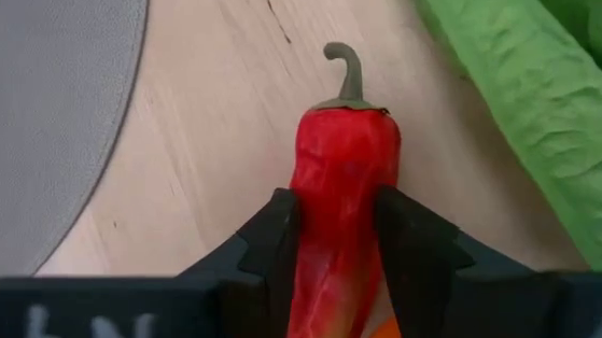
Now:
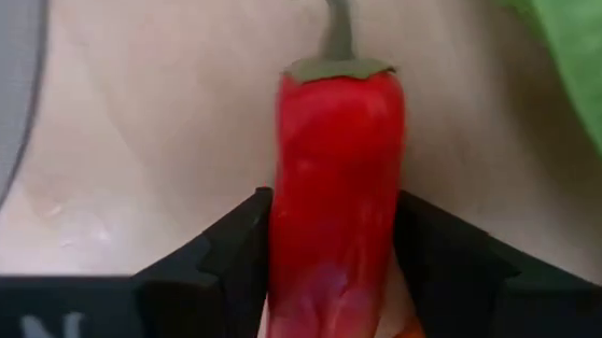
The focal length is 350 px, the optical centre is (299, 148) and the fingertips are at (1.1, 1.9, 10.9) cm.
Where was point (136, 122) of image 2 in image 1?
[187, 162]
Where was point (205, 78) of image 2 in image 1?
[241, 129]
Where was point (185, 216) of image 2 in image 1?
[213, 233]
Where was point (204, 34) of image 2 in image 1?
[244, 98]
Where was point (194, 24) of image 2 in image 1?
[238, 90]
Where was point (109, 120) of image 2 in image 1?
[167, 160]
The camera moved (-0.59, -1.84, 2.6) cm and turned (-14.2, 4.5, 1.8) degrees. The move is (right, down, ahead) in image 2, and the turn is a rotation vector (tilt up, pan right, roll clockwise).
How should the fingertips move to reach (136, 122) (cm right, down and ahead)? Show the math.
Match in image 1: (187, 162)
Lens distortion: small
Without the rotation = (187, 162) rotated by (14.2, -4.5, -1.8) degrees = (152, 77)
Disparity in y = 77 − 122 = -45 px
Pixels from centre = 77 − 148 = -71 px
Depth = (focal length × move down − pixels from centre × move ahead) ÷ disparity = (350 × (-1.84) − (-71) × 2.6) ÷ (-45) = (-644 − (-184.6)) ÷ (-45) = -459.4 ÷ (-45) = 10.2 cm
Right of the camera = (x − centre x) × depth ÷ focal length = (136 − 299) × 10.2 ÷ 350 = -4.8 cm
Down from the camera = (y − centre y) × depth ÷ focal length = (122 − 148) × 10.2 ÷ 350 = -0.8 cm
Offset = (right, down, depth) − fingertips = (-4.8, -0.8, 10.2) − (1.1, 1.9, 10.9) = (-5.9, -2.7, -0.7) cm
Is that point where the fingertips would close? no
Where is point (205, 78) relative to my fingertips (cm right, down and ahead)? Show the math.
Match in image 1: (241, 129)
Lens distortion: small
Without the rotation = (241, 129) rotated by (14.2, -4.5, -1.8) degrees = (207, 40)
Disparity in y = 40 − 78 = -38 px
Pixels from centre = 40 − 148 = -108 px
Depth = (focal length × move down − pixels from centre × move ahead) ÷ disparity = (350 × (-1.84) − (-108) × 2.6) ÷ (-38) = (-644 − (-280.8)) ÷ (-38) = -363.2 ÷ (-38) = 9.6 cm
Right of the camera = (x − centre x) × depth ÷ focal length = (205 − 299) × 9.6 ÷ 350 = -2.6 cm
Down from the camera = (y − centre y) × depth ÷ focal length = (78 − 148) × 9.6 ÷ 350 = -1.9 cm
Offset = (right, down, depth) − fingertips = (-2.6, -1.9, 9.6) − (1.1, 1.9, 10.9) = (-3.7, -3.8, -1.3) cm
Is that point where the fingertips would close? no
